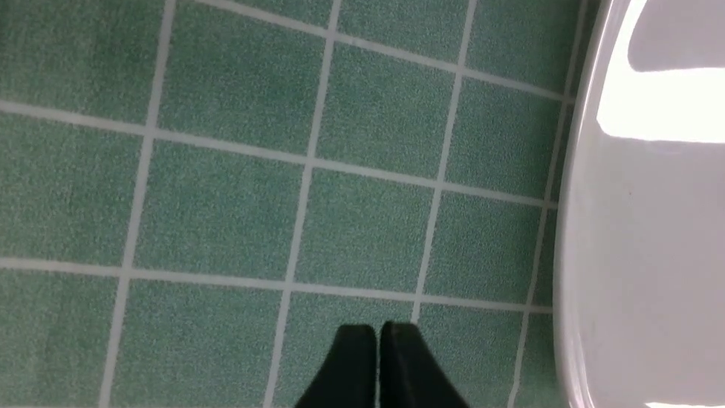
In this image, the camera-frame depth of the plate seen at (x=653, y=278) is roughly 26.7 centimeters.
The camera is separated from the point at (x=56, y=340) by 17.4 centimeters.
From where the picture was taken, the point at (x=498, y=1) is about 22.7 centimeters away.
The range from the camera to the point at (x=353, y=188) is 20.9 centimeters.
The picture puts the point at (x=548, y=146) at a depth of 24.7 centimeters.
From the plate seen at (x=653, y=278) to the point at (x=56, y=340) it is 21.5 centimeters.
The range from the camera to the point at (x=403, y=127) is 21.5 centimeters.
